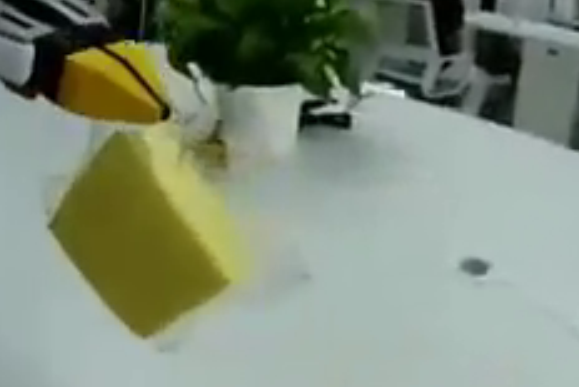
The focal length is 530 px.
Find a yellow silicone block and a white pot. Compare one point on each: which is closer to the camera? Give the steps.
Yellow silicone block: at (148, 230), depth ≈ 24.3 cm
White pot: at (258, 118), depth ≈ 85.3 cm
Compare the depths: 24.3 < 85.3
Closer: yellow silicone block
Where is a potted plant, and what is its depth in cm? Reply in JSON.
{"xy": [270, 36], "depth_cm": 77.8}
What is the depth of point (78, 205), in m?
0.26
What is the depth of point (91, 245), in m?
0.26
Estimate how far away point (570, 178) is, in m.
0.83
